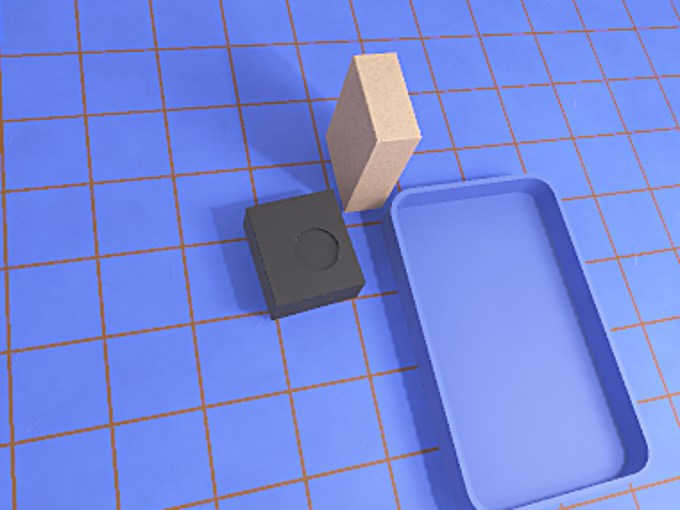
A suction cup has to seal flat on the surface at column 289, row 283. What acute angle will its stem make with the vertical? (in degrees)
0 degrees
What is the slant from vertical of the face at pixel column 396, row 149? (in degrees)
0 degrees
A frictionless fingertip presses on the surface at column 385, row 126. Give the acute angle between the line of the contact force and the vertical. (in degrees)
0 degrees
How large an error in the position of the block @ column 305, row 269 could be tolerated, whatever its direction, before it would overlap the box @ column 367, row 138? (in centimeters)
1.3 centimeters
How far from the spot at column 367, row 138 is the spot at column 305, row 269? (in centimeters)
10.2 centimeters
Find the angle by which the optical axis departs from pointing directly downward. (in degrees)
24 degrees
